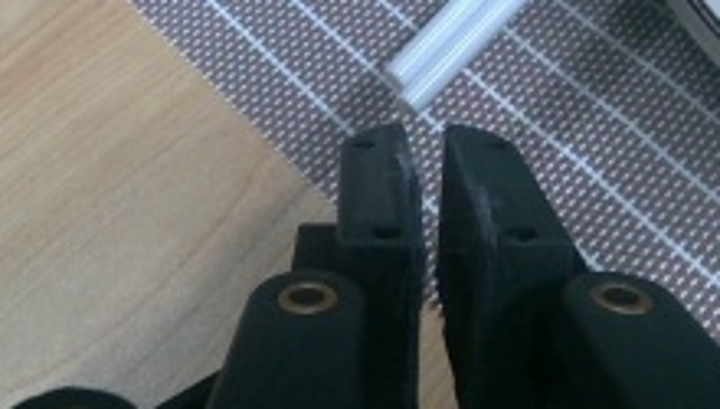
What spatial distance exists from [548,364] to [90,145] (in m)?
0.10

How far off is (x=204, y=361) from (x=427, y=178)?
0.05m

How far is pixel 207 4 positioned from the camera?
0.15 metres

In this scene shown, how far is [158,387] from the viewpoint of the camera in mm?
126

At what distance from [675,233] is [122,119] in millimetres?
108

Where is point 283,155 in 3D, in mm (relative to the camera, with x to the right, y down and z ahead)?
(-15, -10, 138)

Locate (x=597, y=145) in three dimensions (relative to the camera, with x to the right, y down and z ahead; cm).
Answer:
(4.5, -1.1, 13.4)

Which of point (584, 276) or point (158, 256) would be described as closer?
point (584, 276)

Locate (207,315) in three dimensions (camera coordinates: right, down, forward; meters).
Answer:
(-0.027, 0.020, 0.129)

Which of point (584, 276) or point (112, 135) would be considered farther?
point (112, 135)

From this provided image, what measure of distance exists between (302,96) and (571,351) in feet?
0.28

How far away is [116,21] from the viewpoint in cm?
15.0

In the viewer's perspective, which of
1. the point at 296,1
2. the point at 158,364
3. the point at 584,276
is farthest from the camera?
the point at 296,1

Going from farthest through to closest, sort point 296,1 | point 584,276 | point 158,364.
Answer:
point 296,1 → point 158,364 → point 584,276

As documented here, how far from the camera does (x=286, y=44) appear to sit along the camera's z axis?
0.479ft

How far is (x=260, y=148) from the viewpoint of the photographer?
0.456 feet

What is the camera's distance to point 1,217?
0.14 meters

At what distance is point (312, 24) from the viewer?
0.15 metres

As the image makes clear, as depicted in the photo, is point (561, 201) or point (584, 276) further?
point (561, 201)

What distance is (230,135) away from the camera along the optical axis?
14.0 centimetres

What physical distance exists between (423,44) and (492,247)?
5.4 centimetres

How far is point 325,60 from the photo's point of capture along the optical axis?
0.472 ft
